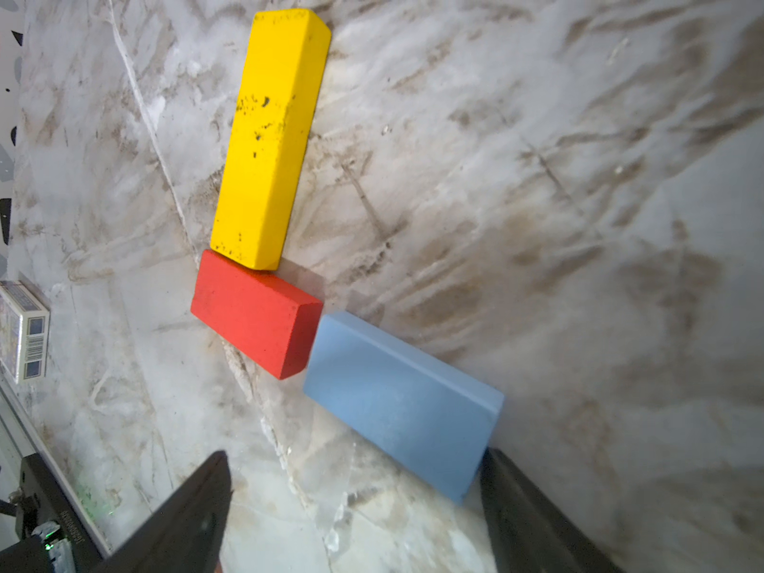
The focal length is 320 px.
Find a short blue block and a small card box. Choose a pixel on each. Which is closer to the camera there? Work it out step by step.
Short blue block: at (401, 402), depth ≈ 9.5 cm
Small card box: at (19, 337), depth ≈ 26.4 cm
Comparison: 9.5 < 26.4
Answer: short blue block
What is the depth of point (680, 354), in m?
0.075
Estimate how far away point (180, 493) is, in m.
0.076
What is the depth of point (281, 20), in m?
0.117
